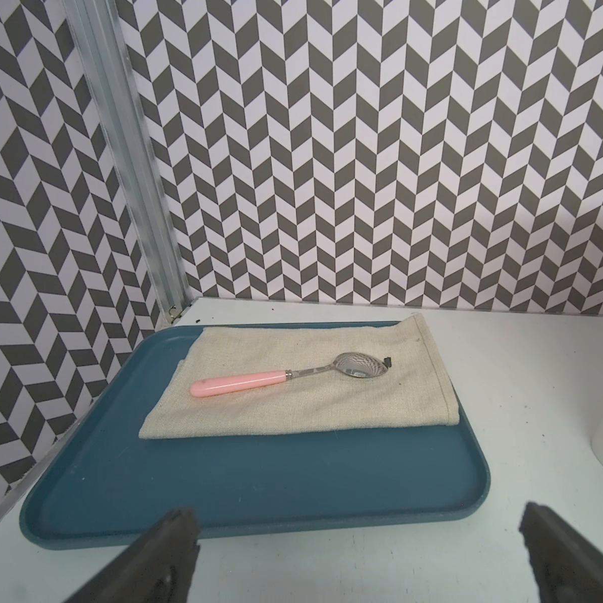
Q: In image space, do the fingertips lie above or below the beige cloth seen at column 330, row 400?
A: below
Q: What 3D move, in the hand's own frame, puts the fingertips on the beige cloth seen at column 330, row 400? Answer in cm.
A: 1.0 cm left; 10.4 cm down; 17.2 cm forward
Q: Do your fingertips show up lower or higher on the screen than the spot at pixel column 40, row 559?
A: higher
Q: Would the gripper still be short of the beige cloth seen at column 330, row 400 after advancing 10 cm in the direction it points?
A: yes
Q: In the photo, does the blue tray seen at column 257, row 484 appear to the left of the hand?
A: yes
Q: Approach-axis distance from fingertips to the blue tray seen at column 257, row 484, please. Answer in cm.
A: 10.6 cm
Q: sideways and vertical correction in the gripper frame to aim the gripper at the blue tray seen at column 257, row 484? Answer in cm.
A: 6.2 cm left; 12.2 cm down
